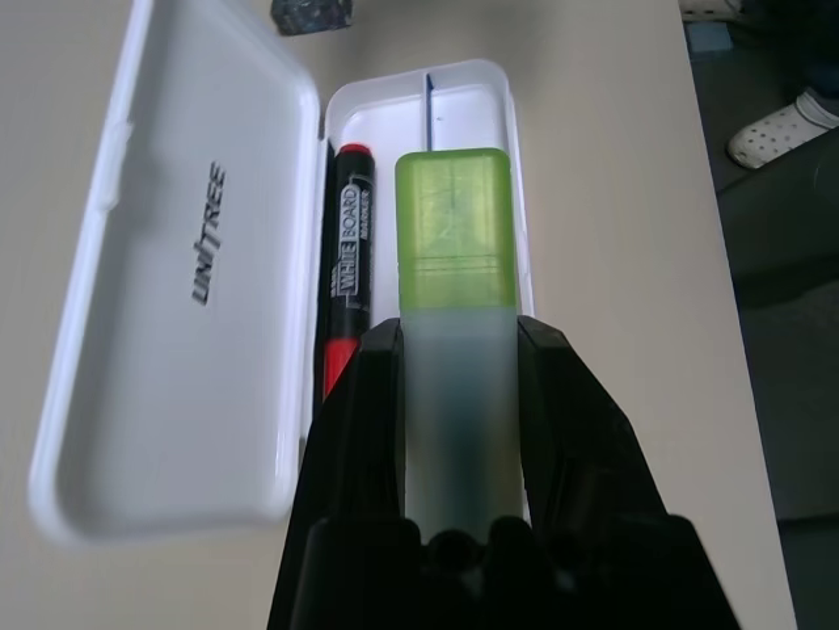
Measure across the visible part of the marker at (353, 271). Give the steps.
True span ≈ 1.7 cm
Opposite edges: (331, 270), (371, 272)
Span in the image = √((371 − 331)² + (272 − 270)²) = 40 px
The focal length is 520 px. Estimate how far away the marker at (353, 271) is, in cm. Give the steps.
Depth = focal length × true span / span in the image = 520 × 1.7 / 40 = 22.1 cm
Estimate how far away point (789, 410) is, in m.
0.814
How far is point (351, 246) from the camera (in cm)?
21.4
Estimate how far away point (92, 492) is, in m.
0.132
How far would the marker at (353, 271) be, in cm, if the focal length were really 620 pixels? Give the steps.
Depth = focal length × true span / span in the image = 620 × 1.7 / 40 = 26.4 cm
